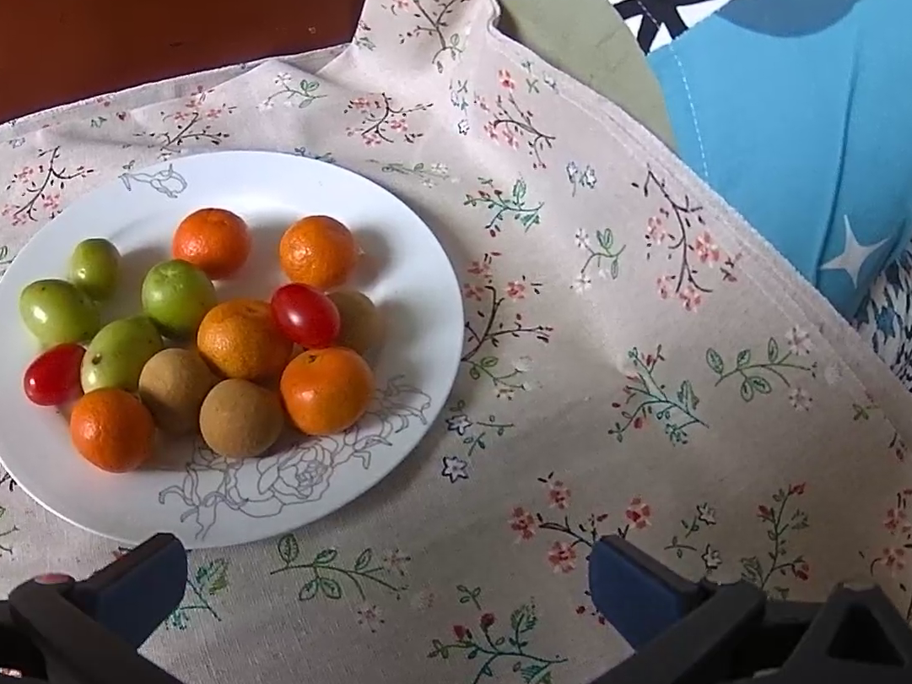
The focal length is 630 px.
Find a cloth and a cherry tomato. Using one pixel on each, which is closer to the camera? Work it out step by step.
Cloth: at (655, 383), depth ≈ 24.7 cm
Cherry tomato: at (309, 318), depth ≈ 21.4 cm
Compare the depths: 21.4 < 24.7
Answer: cherry tomato
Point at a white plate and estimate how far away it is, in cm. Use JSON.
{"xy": [196, 494], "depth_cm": 20.4}
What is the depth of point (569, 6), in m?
0.232
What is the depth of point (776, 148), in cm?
16.2
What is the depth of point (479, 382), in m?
0.246
